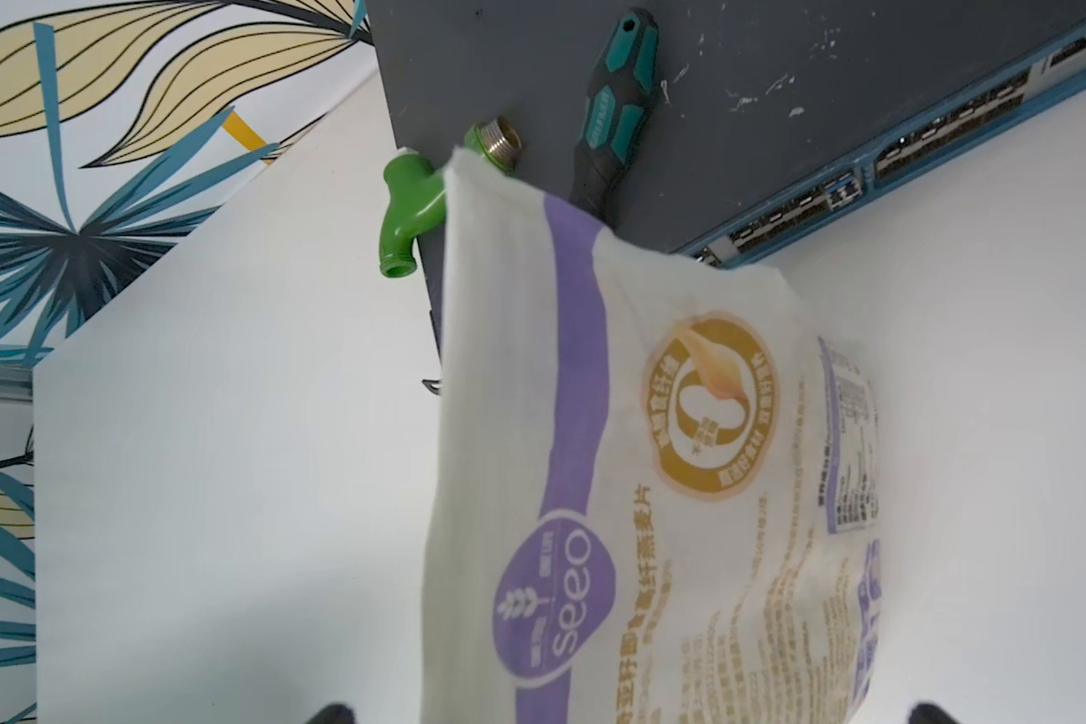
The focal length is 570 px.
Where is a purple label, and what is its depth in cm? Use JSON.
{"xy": [558, 584], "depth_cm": 11.0}
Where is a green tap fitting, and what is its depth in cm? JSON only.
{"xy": [418, 206], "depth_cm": 31.3}
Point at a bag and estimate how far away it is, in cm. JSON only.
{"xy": [653, 584], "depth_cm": 12.6}
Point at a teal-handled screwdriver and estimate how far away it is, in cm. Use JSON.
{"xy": [619, 101], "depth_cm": 25.2}
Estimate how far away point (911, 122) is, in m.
0.22
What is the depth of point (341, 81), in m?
0.47
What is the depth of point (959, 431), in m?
0.24
